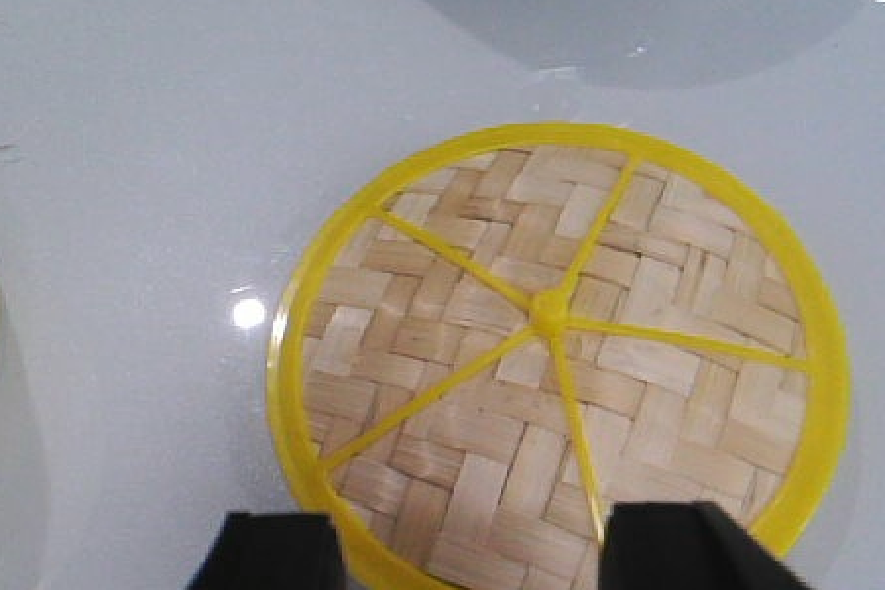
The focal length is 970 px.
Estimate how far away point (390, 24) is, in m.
0.487
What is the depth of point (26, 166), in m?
0.455
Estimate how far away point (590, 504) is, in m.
0.333
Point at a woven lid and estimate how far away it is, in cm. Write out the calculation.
Location: (553, 321)
Edges: (306, 506), (799, 247)
Apparent size = sqrt((799 - 306)^2 + (506 - 247)^2) = 557 px
Real size ≈ 21.7 cm
Depth = focal length * real size / apparent size = 970 * 21.7 / 557 = 37.8 cm
